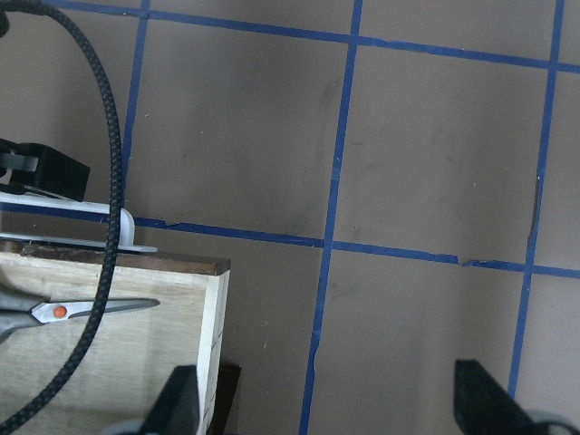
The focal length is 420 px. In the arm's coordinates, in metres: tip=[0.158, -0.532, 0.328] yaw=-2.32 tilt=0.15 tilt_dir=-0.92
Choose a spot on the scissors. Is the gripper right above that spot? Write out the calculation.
Scissors: pixel (23, 310)
Spot straight below the gripper: (298, 281)
Error right in the picture: about -0.230 m
Error up in the picture: about -0.005 m
Picture right, in the arm's axes = (cos(yaw), sin(yaw)) = (cos(-2.32), sin(-2.32)) = (-0.681, -0.732)
Picture up, in the arm's axes = (-sin(yaw), cos(yaw)) = (0.732, -0.681)
Move = error right * picture right + error up * picture up = -0.230 * (-0.681, -0.732) + (-0.005) * (0.732, -0.681) = (0.153, 0.172) m
Target = tip + move = (0.158, -0.532) + (0.153, 0.172) = (0.311, -0.360) m
Length of the move = sqrt(0.153^2 + 0.172^2) = 0.230 m
Lined up (within 0.02 m)? 0.230 >= 0.02, so no
